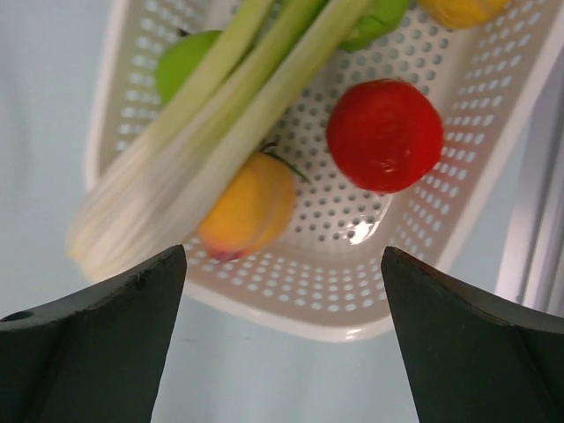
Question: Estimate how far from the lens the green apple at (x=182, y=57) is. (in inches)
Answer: The depth is 8.8 inches.

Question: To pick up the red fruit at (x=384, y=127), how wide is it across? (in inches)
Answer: roughly 2.8 inches

